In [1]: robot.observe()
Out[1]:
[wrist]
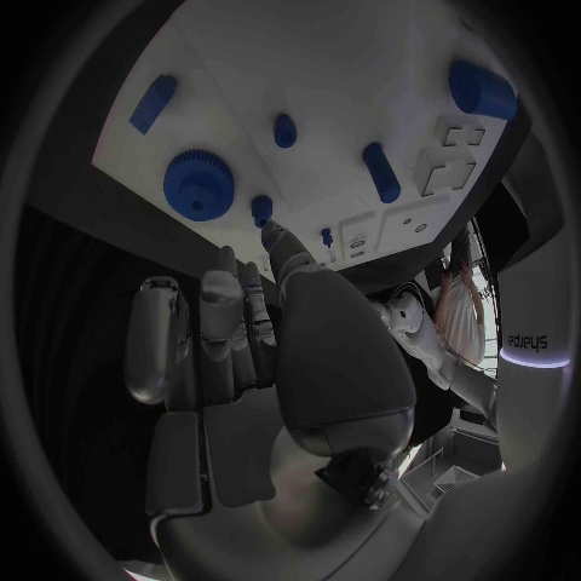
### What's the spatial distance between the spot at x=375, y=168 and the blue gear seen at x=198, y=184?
Best guess: 12.9 centimetres.

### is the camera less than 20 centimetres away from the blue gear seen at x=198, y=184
Yes.

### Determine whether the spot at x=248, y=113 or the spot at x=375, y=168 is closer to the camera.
The spot at x=248, y=113 is closer.

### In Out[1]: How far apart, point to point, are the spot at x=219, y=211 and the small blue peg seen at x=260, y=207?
I get 3.9 centimetres.

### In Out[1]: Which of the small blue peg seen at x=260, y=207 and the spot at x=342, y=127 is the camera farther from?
The small blue peg seen at x=260, y=207, it's more distant.

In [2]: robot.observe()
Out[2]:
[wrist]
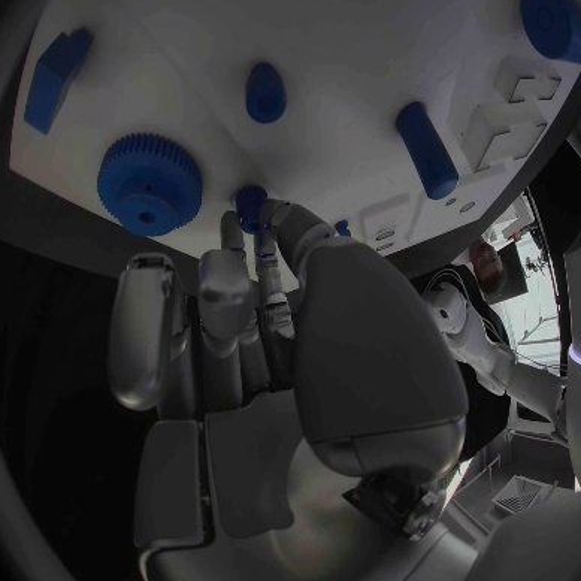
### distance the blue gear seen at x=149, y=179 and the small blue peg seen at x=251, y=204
Around 6.4 centimetres, point to point.

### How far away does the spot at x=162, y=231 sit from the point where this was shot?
I'd estimate 10.9 centimetres.

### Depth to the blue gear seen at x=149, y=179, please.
Somewhere near 7.8 centimetres.

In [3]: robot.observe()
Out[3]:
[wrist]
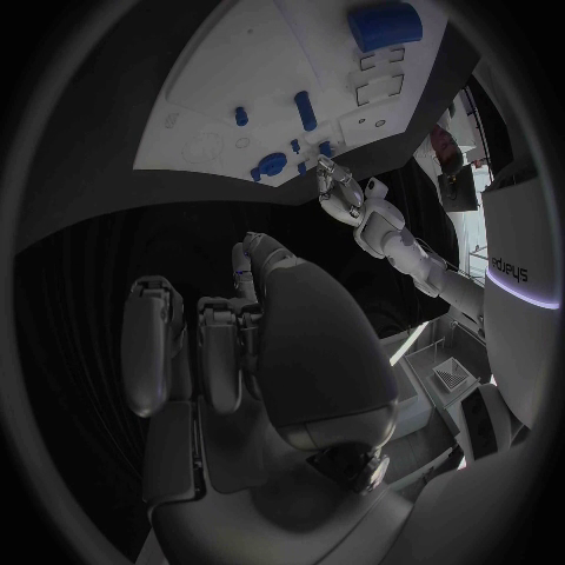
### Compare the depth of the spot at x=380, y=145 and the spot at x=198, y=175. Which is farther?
The spot at x=380, y=145 sits farther back.

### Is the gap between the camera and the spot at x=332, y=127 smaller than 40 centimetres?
Yes.

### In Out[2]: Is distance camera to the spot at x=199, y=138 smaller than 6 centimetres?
No.

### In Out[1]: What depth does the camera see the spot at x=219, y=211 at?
13.7 centimetres from the camera.

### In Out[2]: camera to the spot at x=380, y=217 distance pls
Approximately 17.6 centimetres.

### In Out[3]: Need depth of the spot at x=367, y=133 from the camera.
Maybe 24.9 centimetres.

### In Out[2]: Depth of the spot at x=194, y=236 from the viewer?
Estimated at 15.8 centimetres.

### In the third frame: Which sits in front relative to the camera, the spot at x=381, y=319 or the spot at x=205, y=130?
the spot at x=205, y=130

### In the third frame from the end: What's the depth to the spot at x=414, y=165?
12.0 centimetres from the camera.

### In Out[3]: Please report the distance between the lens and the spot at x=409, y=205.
108.3 centimetres, roughly.

